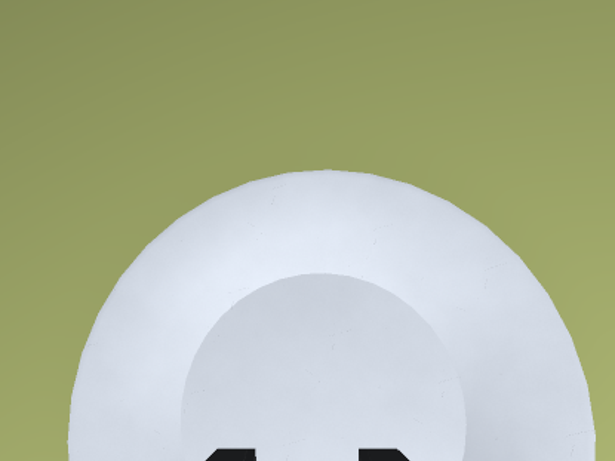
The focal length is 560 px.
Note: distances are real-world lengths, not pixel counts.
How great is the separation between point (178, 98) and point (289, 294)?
133 millimetres

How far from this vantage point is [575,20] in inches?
12.12

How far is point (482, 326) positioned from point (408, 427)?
0.057m

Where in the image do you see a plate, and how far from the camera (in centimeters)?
(332, 355), 26.9 centimeters

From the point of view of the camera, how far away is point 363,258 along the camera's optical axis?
0.277 meters

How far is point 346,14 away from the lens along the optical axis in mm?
325

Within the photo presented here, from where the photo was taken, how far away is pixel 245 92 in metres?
0.319

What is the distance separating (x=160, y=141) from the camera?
316mm

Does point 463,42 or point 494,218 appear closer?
point 494,218

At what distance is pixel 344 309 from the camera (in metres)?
0.275

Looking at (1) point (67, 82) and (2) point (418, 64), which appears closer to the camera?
(2) point (418, 64)

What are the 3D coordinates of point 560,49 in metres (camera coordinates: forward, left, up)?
(0.304, -0.135, 0.096)

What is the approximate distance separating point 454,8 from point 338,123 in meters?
0.094

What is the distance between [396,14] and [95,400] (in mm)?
259

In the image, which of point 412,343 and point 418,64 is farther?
point 418,64

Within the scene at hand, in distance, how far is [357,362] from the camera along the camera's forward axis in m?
0.267

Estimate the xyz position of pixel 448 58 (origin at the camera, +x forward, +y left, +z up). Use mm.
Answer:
(310, -77, 94)

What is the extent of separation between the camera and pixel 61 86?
33.4 centimetres
